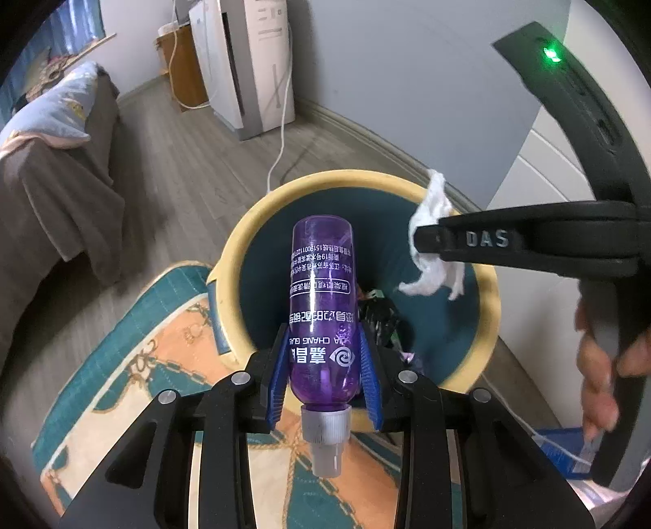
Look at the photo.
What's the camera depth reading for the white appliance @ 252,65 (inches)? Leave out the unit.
22.4
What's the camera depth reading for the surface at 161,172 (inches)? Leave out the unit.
28.4
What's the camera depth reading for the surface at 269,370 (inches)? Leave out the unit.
3.2
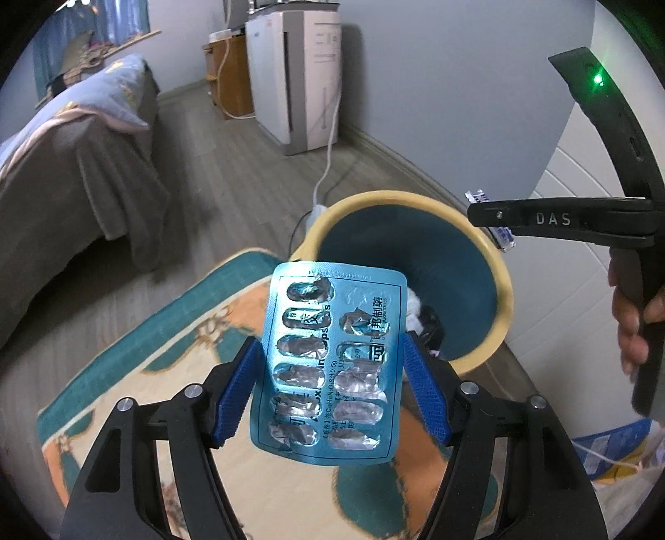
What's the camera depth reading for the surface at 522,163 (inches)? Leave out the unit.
16.5
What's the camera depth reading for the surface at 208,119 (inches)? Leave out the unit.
47.9
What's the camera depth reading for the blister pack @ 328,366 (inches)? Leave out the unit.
4.2
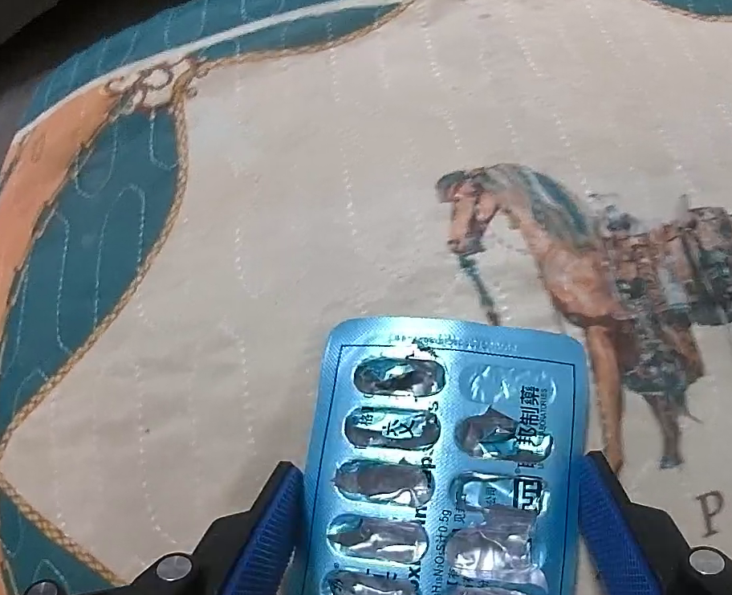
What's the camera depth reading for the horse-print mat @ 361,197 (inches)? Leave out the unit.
6.2
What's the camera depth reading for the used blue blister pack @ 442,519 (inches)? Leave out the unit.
4.0
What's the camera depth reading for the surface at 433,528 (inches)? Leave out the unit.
4.0
